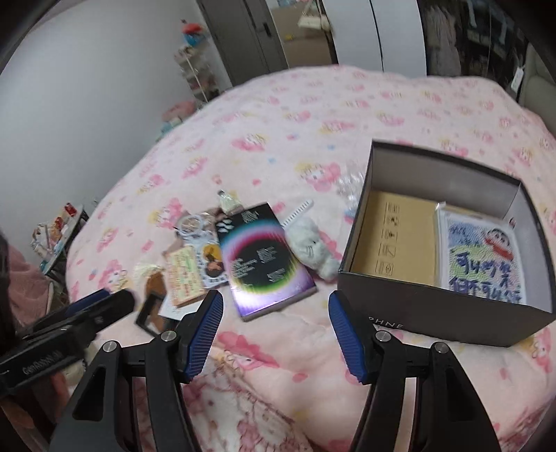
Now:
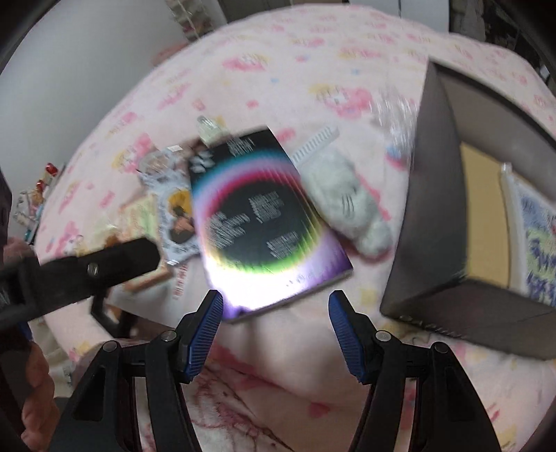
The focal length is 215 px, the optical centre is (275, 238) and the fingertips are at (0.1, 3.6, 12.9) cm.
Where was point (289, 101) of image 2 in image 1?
[281, 179]
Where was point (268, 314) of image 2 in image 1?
[268, 314]
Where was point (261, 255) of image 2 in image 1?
[263, 281]
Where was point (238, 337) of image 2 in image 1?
[250, 329]
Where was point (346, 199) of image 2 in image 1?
[308, 247]
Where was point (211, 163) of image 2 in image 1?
[231, 227]
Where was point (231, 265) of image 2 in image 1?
[247, 287]
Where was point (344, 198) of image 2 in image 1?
[307, 247]
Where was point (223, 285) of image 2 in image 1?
[241, 299]
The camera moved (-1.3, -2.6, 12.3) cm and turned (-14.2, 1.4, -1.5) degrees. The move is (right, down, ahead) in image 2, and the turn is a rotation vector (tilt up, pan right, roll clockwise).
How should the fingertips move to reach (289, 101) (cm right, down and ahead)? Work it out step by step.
Match in image 1: (281, 179)
Lens distortion: too large to triangulate
Depth ≈ 25.5 cm
Right of the camera ≈ 1.9 cm
Down from the camera ≈ -19.0 cm
Offset = (right, down, depth) − fingertips = (1.9, -19.0, 25.5) − (0.1, 3.6, 12.9) = (1.8, -22.6, 12.6) cm
Would closing now pinch that exact spot? no
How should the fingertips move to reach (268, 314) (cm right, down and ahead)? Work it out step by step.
Match in image 1: (268, 314)
Lens distortion: small
With the camera's turn undone = (268, 314) rotated by (14.2, -1.4, 1.5) degrees = (262, 258)
Parallax in y = 258 − 314 = -56 px
Pixels from centre = 258 − 238 = 20 px
Depth = (focal length × move down − pixels from centre × move ahead) ÷ parallax = (215 × (-2.6) − 20 × 12.3) ÷ (-56) = (-559 − 246) ÷ (-56) = -805 ÷ (-56) = 14.4 cm
Right of the camera ≈ -0.5 cm
Down from the camera ≈ 5.3 cm
Offset = (right, down, depth) − fingertips = (-0.5, 5.3, 14.4) − (0.1, 3.6, 12.9) = (-0.6, 1.7, 1.5) cm
Would closing now pinch that exact spot? no
